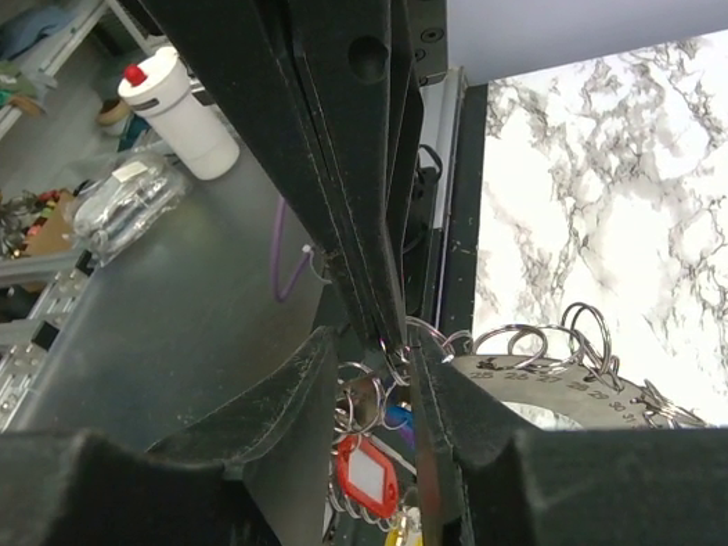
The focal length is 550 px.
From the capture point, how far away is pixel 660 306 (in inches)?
16.68

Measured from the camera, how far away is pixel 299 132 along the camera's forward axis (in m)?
0.117

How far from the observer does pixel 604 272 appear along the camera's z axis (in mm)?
463

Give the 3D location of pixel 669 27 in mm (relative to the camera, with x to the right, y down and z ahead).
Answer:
(363, -292, 617)

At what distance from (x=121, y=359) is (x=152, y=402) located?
9.2 cm

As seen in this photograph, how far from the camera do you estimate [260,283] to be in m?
0.628

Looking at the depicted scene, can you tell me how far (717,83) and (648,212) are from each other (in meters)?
0.186

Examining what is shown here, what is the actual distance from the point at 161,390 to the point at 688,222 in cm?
54.3

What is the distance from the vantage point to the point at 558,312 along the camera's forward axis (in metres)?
0.458

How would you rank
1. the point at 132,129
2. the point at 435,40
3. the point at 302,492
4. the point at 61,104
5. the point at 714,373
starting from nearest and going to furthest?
1. the point at 302,492
2. the point at 435,40
3. the point at 714,373
4. the point at 132,129
5. the point at 61,104

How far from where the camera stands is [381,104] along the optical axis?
0.366ft

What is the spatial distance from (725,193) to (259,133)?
1.596 ft

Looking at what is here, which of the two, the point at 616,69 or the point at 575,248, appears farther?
the point at 616,69

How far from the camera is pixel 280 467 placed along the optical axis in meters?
0.080

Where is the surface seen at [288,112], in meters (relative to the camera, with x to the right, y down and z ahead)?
(-0.016, -0.033, 0.113)

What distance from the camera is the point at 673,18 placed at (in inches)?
24.00

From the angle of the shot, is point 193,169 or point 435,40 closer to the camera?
point 435,40

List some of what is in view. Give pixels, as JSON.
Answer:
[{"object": "yellow-tagged key", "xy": [402, 541]}, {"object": "red-tagged key", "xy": [363, 471]}]
